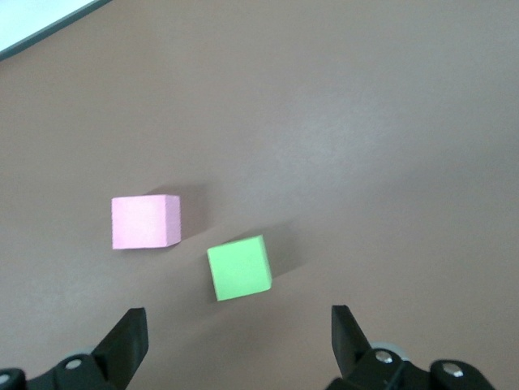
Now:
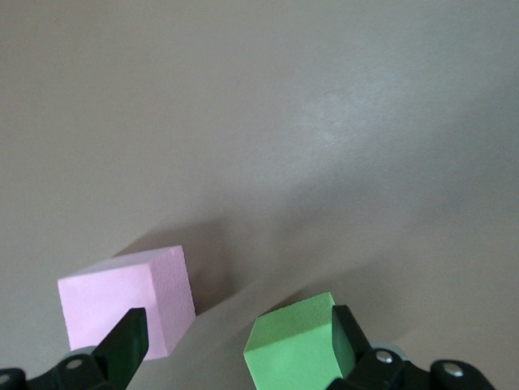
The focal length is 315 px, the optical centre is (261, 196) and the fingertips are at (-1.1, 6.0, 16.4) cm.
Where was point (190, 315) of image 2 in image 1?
[179, 237]
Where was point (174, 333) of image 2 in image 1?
[170, 238]
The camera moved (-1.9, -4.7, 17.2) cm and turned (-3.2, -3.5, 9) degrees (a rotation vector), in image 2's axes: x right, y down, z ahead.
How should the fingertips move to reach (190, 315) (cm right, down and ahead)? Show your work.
Same point in image 1: (179, 237)
Lens distortion: small
Without the rotation = (179, 237) rotated by (3.2, 3.5, -9) degrees = (206, 229)
Parallax in y = 229 − 315 = -86 px
Pixels from centre = 229 − 196 = 33 px
Depth = (focal length × move down − pixels from centre × move ahead) / parallax = (315 × (-4.7) − 33 × 17.2) / (-86) = (-1480.5 − 567.6) / (-86) = -2048.1 / (-86) = 23.8 cm
Right of the camera = (x − centre x) × depth / focal length = (190 − 261) × 23.8 / 315 = -5.4 cm
Down from the camera = (y − centre y) × depth / focal length = (315 − 196) × 23.8 / 315 = 9.0 cm
Offset = (right, down, depth) − fingertips = (-5.4, 9.0, 23.8) − (-1.1, 6.0, 16.4) = (-4.3, 3.0, 7.4) cm
Between the fingers? no
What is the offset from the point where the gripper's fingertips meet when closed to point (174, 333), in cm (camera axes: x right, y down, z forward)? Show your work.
Same point in image 1: (170, 238)
Lens distortion: small
Without the rotation = (170, 238) rotated by (3.2, 3.5, -9) degrees = (197, 232)
Parallax in y = 232 − 333 = -101 px
Pixels from centre = 232 − 196 = 36 px
Depth = (focal length × move down − pixels from centre × move ahead) / parallax = (315 × (-4.7) − 36 × 17.2) / (-101) = (-1480.5 − 619.2) / (-101) = -2099.7 / (-101) = 20.8 cm
Right of the camera = (x − centre x) × depth / focal length = (174 − 261) × 20.8 / 315 = -5.7 cm
Down from the camera = (y − centre y) × depth / focal length = (333 − 196) × 20.8 / 315 = 9.0 cm
Offset = (right, down, depth) − fingertips = (-5.7, 9.0, 20.8) − (-1.1, 6.0, 16.4) = (-4.6, 3.0, 4.4) cm
Between the fingers? no
